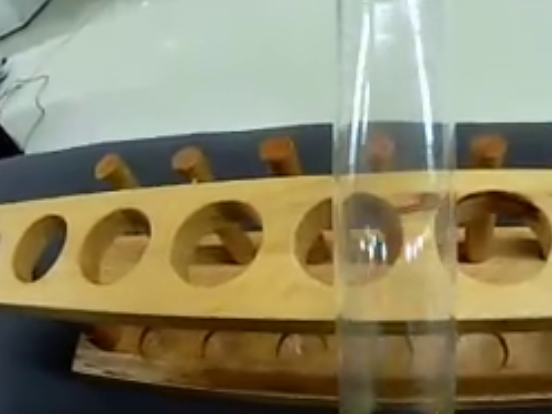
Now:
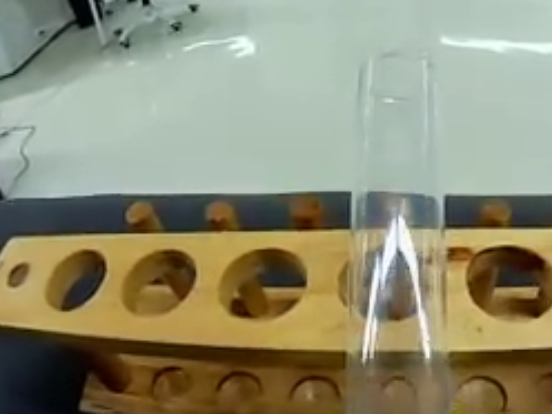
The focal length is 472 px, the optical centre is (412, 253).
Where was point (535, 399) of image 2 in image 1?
[540, 353]
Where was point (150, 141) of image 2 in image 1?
[165, 77]
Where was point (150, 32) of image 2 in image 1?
out of view
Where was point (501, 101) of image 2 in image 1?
[524, 21]
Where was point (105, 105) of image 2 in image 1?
[118, 47]
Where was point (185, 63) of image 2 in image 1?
out of view
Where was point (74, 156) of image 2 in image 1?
[89, 100]
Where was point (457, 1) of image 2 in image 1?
out of view
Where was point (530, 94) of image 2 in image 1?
out of view
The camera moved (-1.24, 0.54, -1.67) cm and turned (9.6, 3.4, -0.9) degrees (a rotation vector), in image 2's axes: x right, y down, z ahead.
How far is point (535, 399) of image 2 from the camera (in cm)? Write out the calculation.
Match in image 1: (540, 353)
Lens distortion: too large to triangulate
Estimated depth ~ 16.3 cm
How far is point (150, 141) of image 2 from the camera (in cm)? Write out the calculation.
Match in image 1: (165, 77)
Lens distortion: too large to triangulate
Estimated depth ~ 160.6 cm
